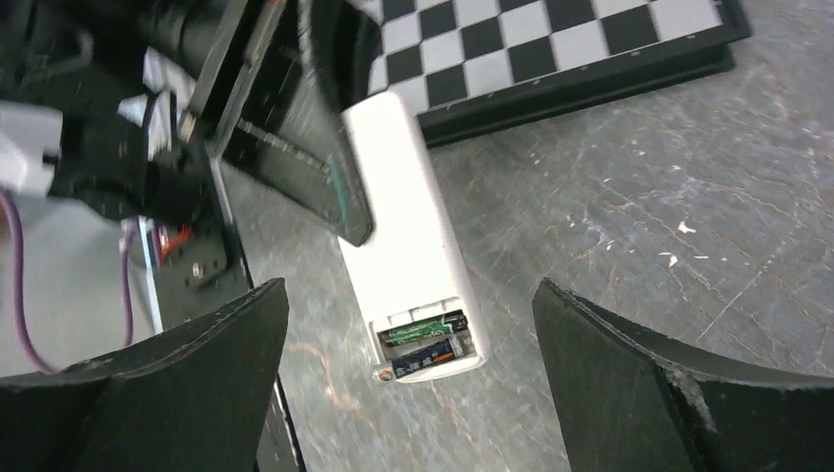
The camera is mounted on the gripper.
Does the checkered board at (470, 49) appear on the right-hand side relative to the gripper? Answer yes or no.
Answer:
Yes
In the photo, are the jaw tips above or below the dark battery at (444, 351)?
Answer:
Above
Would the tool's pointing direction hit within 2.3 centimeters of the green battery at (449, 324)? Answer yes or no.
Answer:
No
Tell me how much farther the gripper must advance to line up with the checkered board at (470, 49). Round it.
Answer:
Roughly 27 centimeters
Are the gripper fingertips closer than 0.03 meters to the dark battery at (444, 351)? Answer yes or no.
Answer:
No
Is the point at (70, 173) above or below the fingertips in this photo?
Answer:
Above
